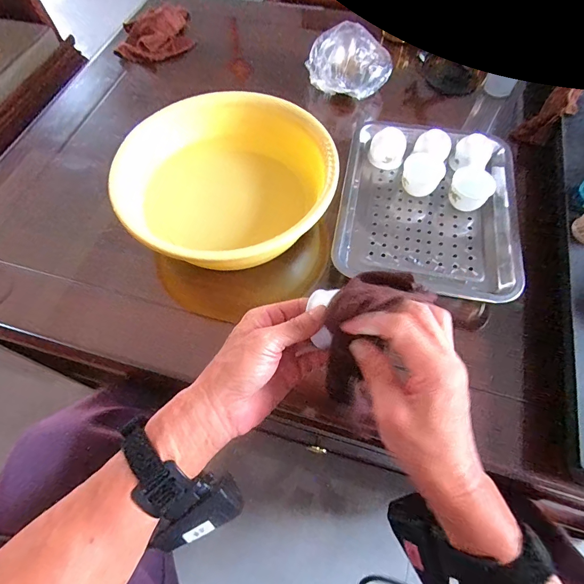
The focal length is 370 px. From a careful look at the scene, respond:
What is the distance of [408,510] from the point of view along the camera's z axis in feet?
0.98

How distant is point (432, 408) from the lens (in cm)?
24.9

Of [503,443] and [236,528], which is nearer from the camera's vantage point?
[503,443]

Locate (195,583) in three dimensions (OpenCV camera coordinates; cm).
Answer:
(-20.2, 61.1, 78.3)

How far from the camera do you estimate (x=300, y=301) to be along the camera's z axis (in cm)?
34.1

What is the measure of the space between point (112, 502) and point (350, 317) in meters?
0.22

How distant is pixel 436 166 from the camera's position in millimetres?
532

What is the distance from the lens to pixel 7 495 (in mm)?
309

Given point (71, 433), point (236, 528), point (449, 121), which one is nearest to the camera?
point (71, 433)

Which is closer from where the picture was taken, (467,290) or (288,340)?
(288,340)

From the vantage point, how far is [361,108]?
0.71 metres

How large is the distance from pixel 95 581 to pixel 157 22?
0.93 meters

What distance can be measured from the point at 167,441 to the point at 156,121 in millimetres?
433

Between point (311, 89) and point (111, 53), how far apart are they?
0.43 meters

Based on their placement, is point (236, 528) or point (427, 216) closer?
point (427, 216)

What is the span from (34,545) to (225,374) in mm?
168

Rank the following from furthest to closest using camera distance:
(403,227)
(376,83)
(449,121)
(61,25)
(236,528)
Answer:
(61,25) → (236,528) → (449,121) → (376,83) → (403,227)

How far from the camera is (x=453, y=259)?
1.637ft

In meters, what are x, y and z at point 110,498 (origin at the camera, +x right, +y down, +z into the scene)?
(-0.130, 0.148, 0.268)

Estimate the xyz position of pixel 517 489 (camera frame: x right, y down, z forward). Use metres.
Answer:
(0.310, 0.272, 0.512)

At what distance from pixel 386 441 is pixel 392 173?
42.7 cm

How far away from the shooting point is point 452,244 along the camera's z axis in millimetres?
510

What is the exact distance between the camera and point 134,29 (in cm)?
75.8
